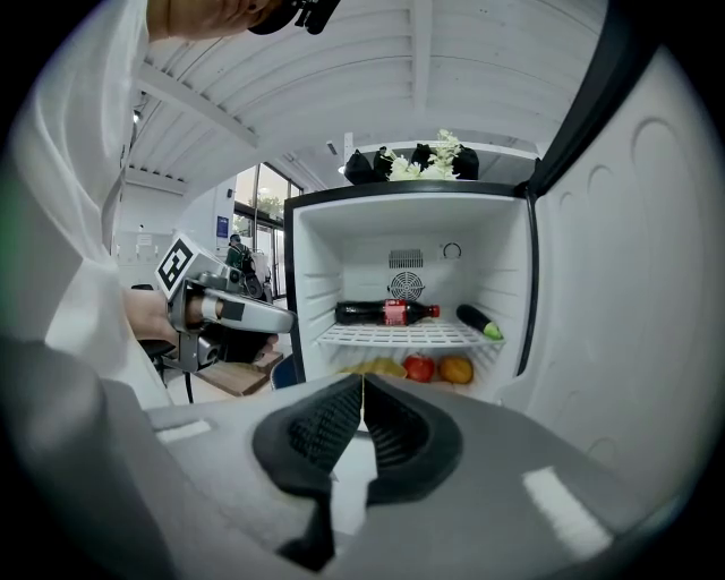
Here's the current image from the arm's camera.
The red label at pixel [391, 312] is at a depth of 37.2 cm.
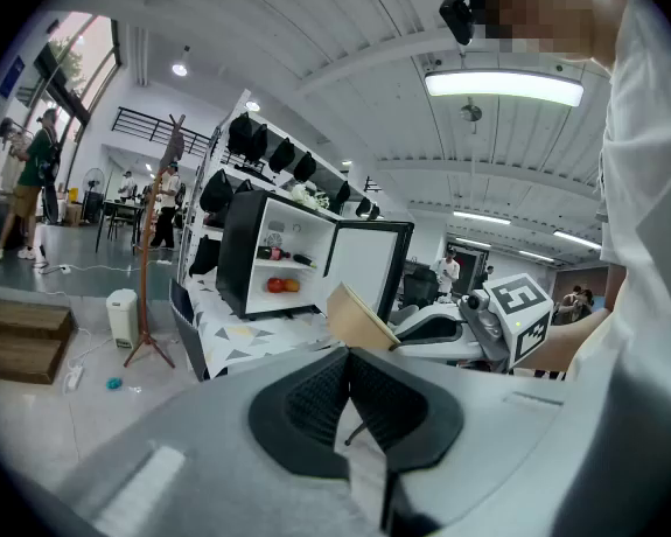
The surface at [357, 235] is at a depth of 70.7 cm.
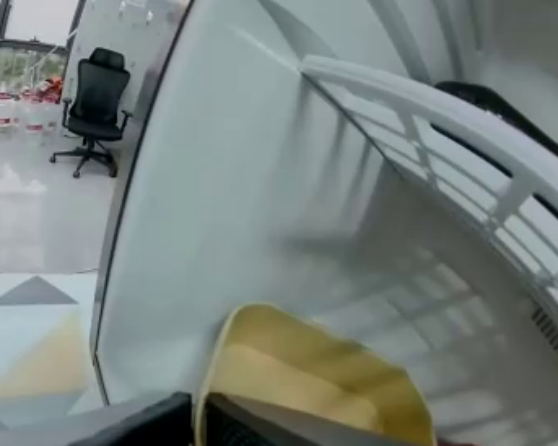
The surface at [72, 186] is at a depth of 150.7 cm.
